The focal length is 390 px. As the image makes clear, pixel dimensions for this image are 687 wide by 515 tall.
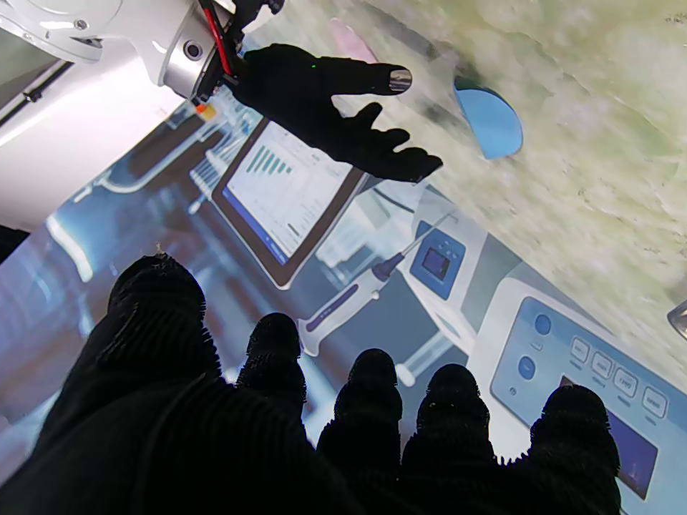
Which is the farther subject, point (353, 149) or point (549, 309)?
point (549, 309)

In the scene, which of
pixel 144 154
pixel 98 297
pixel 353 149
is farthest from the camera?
pixel 144 154

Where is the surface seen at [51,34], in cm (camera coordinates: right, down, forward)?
(-19.2, -14.6, 25.7)

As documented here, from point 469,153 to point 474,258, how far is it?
0.976 ft

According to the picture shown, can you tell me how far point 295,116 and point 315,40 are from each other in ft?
1.015

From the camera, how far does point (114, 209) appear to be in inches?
44.11

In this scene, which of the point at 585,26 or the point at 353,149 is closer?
the point at 585,26

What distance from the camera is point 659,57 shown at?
0.534 feet

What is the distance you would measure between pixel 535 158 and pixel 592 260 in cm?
14.0

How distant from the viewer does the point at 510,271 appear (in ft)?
2.155

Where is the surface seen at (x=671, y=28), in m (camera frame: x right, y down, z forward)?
(0.129, -0.090, 0.148)

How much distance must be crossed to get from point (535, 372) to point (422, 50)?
18.93 inches

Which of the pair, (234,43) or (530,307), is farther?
(530,307)

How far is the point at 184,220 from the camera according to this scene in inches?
40.18

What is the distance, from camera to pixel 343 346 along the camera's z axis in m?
0.719

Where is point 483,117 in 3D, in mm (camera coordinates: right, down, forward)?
(118, -118, 327)

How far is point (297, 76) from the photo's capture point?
0.978ft

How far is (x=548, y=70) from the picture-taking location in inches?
8.89

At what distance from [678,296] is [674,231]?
0.311ft

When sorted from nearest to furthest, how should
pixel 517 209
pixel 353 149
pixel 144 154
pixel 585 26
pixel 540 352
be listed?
pixel 585 26 → pixel 353 149 → pixel 517 209 → pixel 540 352 → pixel 144 154

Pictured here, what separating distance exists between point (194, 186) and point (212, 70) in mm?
828

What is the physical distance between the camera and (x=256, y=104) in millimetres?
317

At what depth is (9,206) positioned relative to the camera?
121.36 inches
